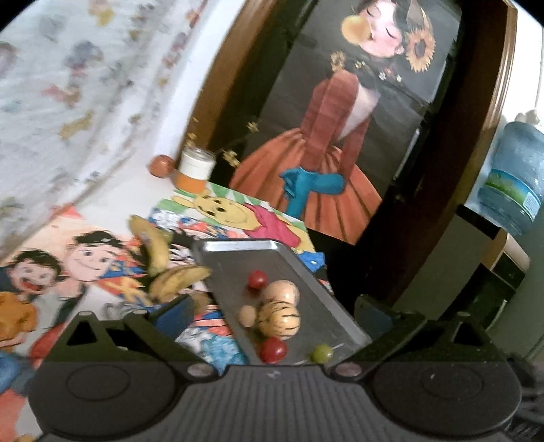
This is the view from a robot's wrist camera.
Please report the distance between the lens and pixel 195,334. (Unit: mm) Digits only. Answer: 265
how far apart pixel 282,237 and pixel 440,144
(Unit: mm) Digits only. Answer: 845
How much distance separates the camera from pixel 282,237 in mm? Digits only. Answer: 613
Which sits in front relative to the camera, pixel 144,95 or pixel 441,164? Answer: pixel 144,95
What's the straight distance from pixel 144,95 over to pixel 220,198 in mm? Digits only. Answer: 344
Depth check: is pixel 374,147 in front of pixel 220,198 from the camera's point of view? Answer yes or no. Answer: no
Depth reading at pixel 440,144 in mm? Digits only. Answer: 866
